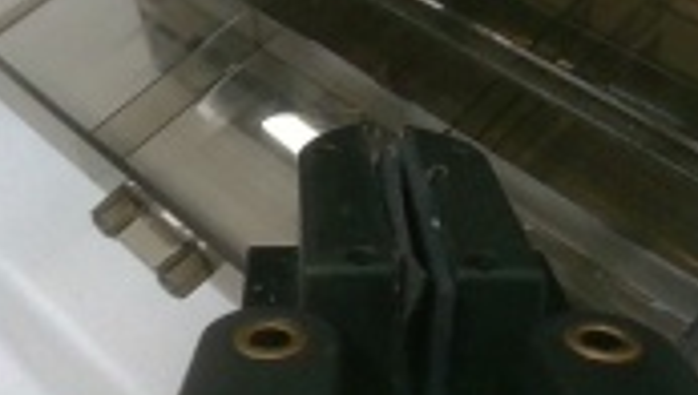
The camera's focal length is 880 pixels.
depth diff pixel column 421, row 110 - pixel column 457, row 384 (cm): 14.8
Euclidean distance pixel column 574, row 336 to pixel column 457, row 384 (cm): 1.2
distance camera to pixel column 34, row 280 (cm): 29.9
pixel column 522, row 276 depth estimate (cm): 7.9
